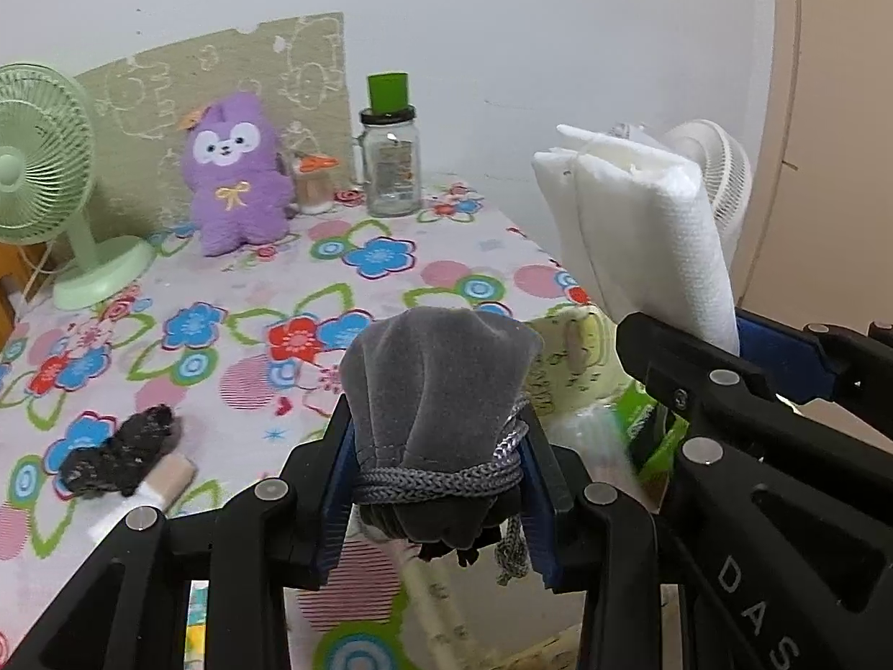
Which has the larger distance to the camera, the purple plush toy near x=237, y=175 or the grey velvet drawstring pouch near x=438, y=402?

The purple plush toy

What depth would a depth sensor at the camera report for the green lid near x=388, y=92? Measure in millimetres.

Approximately 500 millimetres

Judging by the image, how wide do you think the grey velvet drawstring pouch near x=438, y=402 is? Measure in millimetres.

Approximately 37 millimetres

